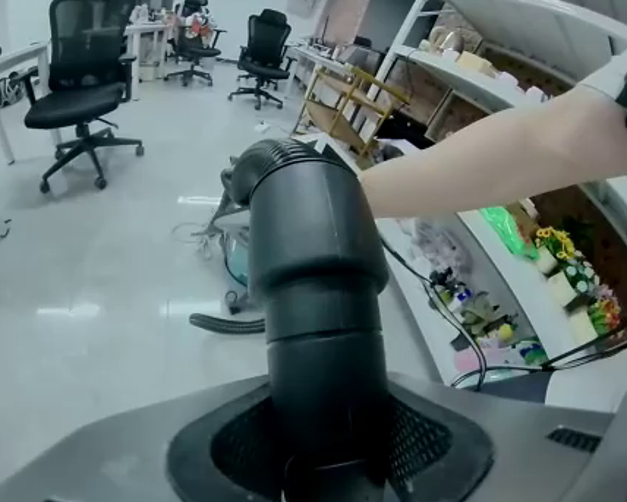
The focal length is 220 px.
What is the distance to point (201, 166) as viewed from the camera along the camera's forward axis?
4.379 feet

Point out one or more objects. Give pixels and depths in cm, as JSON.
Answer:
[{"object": "smooth hose cuff", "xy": [312, 286], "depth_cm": 8.8}]

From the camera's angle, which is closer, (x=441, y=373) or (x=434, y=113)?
(x=441, y=373)

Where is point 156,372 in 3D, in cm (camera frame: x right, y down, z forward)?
(-51.9, 38.6, 58.3)

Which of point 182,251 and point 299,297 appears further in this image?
point 182,251

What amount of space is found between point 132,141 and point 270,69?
70.63 inches

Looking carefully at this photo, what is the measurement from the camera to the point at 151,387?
1.802ft

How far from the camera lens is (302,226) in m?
0.094

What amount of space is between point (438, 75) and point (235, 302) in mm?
1630

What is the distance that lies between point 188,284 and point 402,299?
3.416 ft

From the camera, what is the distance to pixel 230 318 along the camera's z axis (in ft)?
2.592

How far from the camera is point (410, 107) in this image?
1736 mm

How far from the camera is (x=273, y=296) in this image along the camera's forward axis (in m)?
0.094

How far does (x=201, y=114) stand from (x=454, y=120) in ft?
7.175

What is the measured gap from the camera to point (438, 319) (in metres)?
0.871

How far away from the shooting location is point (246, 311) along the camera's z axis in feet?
2.745

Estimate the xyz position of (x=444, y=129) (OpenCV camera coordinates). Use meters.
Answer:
(0.988, -0.951, 1.441)

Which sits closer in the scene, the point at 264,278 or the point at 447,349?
the point at 264,278
